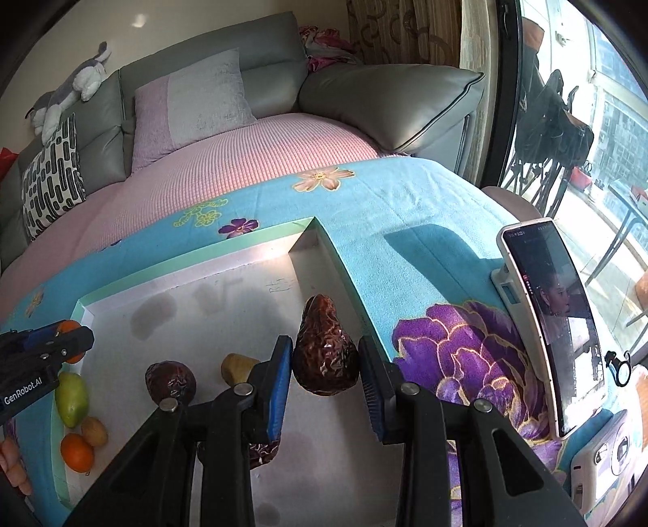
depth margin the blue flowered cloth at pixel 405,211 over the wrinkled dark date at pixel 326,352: 0.15 m
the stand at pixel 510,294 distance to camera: 0.17 m
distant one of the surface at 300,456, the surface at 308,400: The surface at 308,400
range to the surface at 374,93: 0.42 m
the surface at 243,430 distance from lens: 0.06 m
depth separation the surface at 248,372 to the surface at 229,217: 0.15 m
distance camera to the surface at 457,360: 0.14 m
